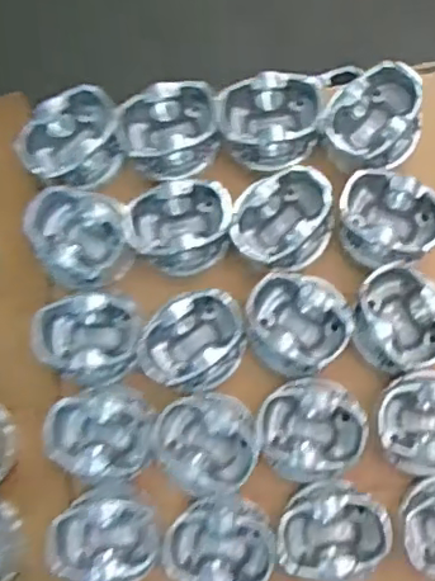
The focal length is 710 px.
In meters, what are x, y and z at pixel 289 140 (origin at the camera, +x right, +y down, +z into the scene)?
(0.058, -0.118, 0.585)

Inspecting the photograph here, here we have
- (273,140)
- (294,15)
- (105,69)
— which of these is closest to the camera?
(273,140)

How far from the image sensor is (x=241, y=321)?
55.0 cm

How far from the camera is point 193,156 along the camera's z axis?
609mm

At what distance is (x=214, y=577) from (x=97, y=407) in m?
0.159

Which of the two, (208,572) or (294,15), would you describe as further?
(294,15)

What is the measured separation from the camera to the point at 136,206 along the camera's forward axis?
1.940 ft

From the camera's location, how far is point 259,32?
3.392 feet

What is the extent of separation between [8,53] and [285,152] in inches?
15.69

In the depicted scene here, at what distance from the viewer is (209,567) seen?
20.76 inches

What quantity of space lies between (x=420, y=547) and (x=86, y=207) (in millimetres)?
380

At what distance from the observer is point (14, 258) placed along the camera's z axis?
669 mm

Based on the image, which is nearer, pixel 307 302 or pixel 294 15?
pixel 307 302

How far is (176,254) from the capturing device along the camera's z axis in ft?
1.915

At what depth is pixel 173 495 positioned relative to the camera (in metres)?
0.584

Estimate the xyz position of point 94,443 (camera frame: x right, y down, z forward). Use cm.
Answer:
(-10.0, 12.4, 57.0)

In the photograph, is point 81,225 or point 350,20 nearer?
point 81,225

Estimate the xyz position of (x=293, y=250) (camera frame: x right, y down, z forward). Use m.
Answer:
(0.059, -0.030, 0.561)

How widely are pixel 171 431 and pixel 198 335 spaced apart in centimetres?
8.3

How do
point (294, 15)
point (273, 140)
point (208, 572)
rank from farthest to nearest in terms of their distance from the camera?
point (294, 15) → point (273, 140) → point (208, 572)

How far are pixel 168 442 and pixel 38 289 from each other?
0.685 feet

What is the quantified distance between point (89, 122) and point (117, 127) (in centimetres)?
5.2

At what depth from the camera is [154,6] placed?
0.982 metres
